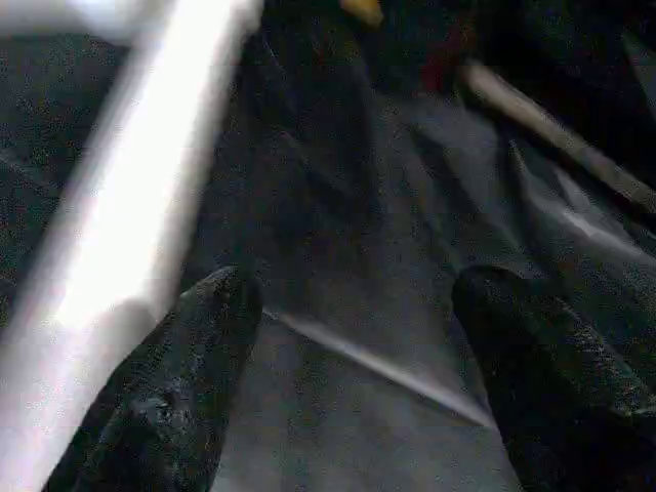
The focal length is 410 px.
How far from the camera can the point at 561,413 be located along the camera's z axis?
6.5cm

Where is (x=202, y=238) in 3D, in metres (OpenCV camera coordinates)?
(-0.061, -0.006, 0.197)

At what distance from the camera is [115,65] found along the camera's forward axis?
238 millimetres

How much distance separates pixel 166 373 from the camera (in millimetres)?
78

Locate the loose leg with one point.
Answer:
(134, 204)

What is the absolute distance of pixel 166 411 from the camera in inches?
2.86

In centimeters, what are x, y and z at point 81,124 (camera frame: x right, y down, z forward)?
(-12.4, -6.3, 20.2)

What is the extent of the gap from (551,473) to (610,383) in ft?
0.06

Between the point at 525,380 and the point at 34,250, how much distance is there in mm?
174

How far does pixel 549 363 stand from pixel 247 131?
0.753 feet

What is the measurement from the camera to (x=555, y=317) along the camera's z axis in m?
0.07

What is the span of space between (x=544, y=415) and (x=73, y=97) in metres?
0.24

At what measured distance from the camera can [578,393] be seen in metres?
0.06

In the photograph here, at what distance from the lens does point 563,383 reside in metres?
0.07

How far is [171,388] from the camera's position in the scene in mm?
75
